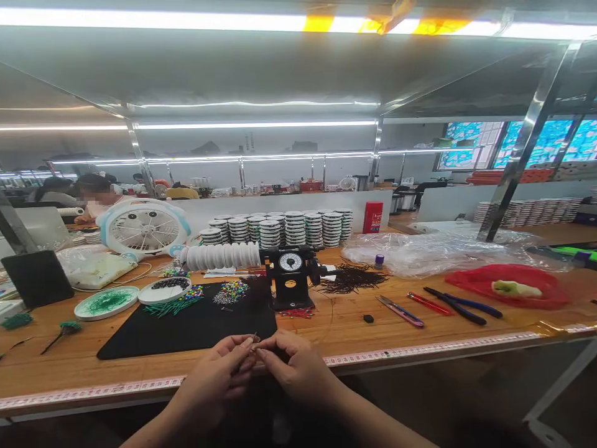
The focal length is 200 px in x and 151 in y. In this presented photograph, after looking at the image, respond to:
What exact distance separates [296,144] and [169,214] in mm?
2724

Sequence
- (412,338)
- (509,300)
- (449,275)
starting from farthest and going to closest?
(449,275), (509,300), (412,338)

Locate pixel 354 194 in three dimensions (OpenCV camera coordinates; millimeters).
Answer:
(257, -181, 943)

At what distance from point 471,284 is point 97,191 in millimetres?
1974

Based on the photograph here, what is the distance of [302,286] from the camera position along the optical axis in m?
0.46

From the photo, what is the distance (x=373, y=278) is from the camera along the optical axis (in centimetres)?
56.9

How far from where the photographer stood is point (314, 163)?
3.58 m

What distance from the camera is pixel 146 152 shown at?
2.95 m

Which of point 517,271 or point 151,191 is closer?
point 517,271

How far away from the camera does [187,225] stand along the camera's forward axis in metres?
0.70

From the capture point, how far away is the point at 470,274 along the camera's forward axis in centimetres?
57.5

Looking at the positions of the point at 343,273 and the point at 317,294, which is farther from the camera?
the point at 343,273

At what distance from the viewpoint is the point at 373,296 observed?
484 mm

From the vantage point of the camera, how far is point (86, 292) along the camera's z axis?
0.46 metres

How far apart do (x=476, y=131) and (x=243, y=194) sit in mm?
4522

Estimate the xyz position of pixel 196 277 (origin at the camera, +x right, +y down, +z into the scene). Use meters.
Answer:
(-0.301, 0.208, 0.547)

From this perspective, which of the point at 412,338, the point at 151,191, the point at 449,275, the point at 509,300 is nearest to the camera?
the point at 412,338

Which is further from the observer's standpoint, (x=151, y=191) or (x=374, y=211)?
(x=151, y=191)

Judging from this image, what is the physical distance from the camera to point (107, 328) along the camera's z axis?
1.153 ft

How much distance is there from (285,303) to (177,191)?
91.77 inches

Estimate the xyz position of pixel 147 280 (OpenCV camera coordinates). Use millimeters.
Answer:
(-436, 218, 524)

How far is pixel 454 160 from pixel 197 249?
646.5cm

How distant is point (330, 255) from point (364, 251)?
0.12 m
